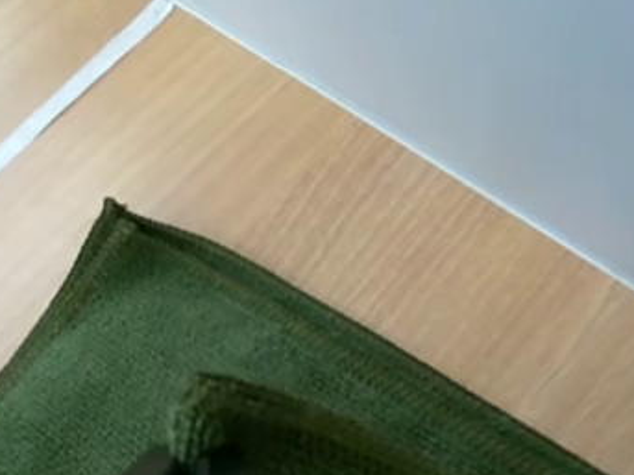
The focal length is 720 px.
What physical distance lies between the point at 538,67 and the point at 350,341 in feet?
0.294

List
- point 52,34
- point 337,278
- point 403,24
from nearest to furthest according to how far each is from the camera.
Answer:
point 403,24 < point 337,278 < point 52,34

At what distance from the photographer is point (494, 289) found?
206 millimetres

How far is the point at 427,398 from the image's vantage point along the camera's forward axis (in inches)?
7.47

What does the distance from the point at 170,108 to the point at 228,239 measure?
0.066 meters

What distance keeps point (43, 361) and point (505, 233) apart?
0.489ft

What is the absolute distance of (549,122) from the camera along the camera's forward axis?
17.0 centimetres

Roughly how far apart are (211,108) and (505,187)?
0.112 meters

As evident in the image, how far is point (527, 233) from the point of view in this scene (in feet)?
0.697

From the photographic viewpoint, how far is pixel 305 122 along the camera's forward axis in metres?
0.251

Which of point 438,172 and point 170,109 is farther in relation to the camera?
point 170,109

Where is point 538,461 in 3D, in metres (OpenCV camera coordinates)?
(0.054, 0.055, 0.176)

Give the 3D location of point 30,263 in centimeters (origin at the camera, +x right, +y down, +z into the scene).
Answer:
(-10.1, 0.9, 24.8)

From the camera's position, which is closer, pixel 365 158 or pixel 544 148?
pixel 544 148

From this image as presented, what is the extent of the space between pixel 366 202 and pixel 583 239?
65 mm

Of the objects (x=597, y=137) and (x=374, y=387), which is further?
(x=374, y=387)

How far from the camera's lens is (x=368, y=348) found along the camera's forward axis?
20.3 cm

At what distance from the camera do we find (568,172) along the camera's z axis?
18.1 cm

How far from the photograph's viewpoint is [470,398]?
0.621ft

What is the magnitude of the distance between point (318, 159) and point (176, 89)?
0.227 feet

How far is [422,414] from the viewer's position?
0.186m

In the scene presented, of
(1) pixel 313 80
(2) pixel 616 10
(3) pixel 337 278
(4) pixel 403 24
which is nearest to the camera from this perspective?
(2) pixel 616 10

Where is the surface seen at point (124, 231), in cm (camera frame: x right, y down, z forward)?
(-6.6, -0.2, 24.2)
